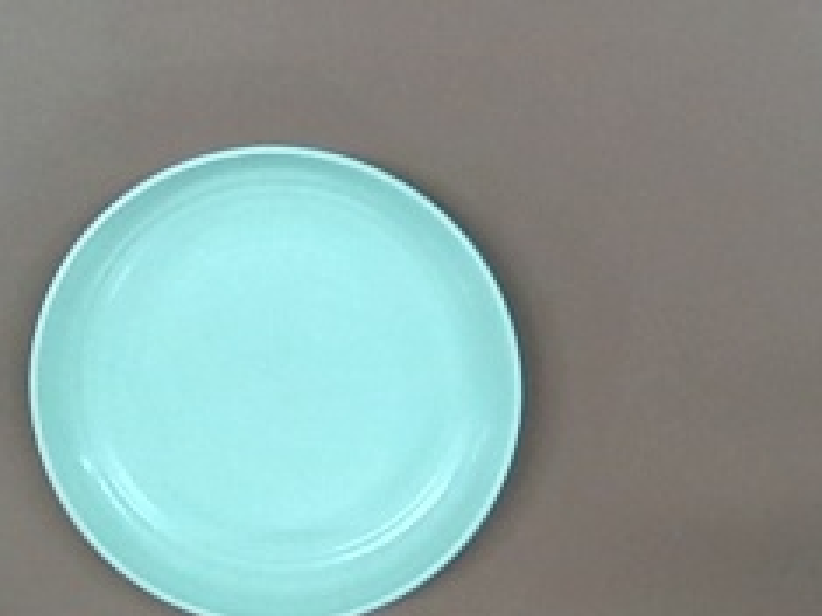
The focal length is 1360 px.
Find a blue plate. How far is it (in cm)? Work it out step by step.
Pixel: (278, 358)
Edge pixels: (33, 386), (519, 386)
Apparent size = 519 - 33 = 486 px
Physical size ~ 19.8 cm
Depth = focal length * physical size / apparent size = 1360 * 19.8 / 486 = 55.4 cm
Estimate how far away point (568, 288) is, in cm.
56.7
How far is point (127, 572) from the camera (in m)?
0.561
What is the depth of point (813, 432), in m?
0.575
